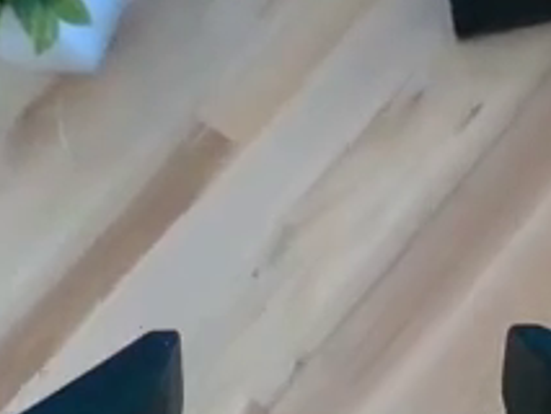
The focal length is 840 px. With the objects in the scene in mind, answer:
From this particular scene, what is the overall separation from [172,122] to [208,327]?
0.118 meters

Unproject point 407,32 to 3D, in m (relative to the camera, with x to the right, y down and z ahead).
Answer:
(0.064, -0.084, 0.406)

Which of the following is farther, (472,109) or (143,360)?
(472,109)

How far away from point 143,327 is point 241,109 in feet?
0.388

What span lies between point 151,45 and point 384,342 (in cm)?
22.1

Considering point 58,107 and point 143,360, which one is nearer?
point 143,360

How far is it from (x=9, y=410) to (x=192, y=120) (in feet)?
0.537

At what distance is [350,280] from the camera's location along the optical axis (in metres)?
0.351

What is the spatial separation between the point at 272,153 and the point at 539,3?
0.137 metres

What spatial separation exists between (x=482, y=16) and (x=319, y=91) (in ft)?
0.271

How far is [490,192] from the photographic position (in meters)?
0.349

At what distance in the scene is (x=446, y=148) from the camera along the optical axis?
1.203 ft

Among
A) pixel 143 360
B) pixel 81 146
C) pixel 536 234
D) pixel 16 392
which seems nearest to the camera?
pixel 143 360

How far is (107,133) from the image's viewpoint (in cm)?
43.9

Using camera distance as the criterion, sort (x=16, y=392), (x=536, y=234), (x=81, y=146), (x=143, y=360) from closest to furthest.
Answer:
(x=143, y=360) < (x=536, y=234) < (x=16, y=392) < (x=81, y=146)

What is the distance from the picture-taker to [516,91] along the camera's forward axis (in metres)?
0.369

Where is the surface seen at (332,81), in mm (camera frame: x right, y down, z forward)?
(27, -60, 406)

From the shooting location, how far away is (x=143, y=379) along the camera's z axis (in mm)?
87

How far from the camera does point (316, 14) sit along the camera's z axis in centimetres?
43.1

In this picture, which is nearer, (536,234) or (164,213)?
(536,234)

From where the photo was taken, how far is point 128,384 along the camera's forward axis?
8.7 centimetres

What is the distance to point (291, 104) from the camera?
1.338ft

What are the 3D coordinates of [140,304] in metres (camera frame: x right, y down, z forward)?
(-0.061, 0.044, 0.380)
